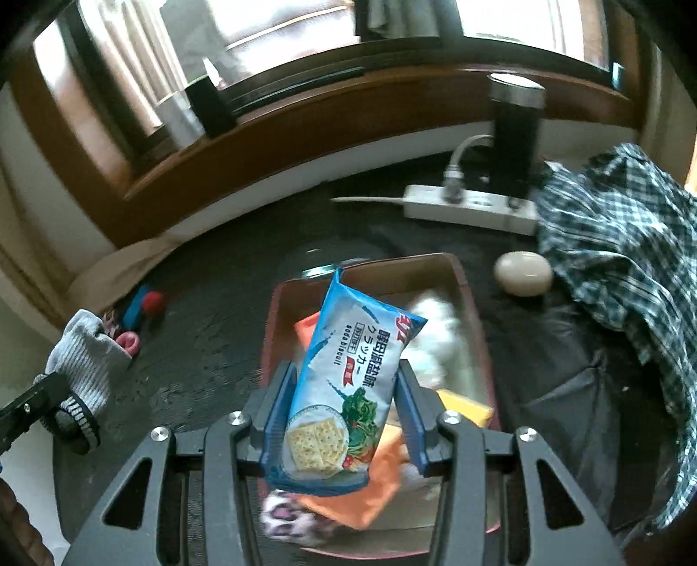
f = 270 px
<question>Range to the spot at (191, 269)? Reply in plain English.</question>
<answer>The estimated depth of the spot at (191, 269) from the camera is 42.0cm.</answer>
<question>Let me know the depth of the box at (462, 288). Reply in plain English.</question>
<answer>The photo places the box at (462, 288) at a depth of 22.2cm.</answer>
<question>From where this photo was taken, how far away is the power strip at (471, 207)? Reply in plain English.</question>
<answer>The distance between the lens and the power strip at (471, 207) is 31.3cm.</answer>
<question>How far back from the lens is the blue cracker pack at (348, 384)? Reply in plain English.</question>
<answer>The z-distance from the camera to the blue cracker pack at (348, 384) is 9.8cm.</answer>
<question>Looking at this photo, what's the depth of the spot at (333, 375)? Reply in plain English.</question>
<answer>The depth of the spot at (333, 375) is 9.8cm.</answer>
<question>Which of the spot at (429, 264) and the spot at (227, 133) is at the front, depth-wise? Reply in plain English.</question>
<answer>Of the two, the spot at (429, 264) and the spot at (227, 133), the one nearest the camera is the spot at (429, 264).</answer>
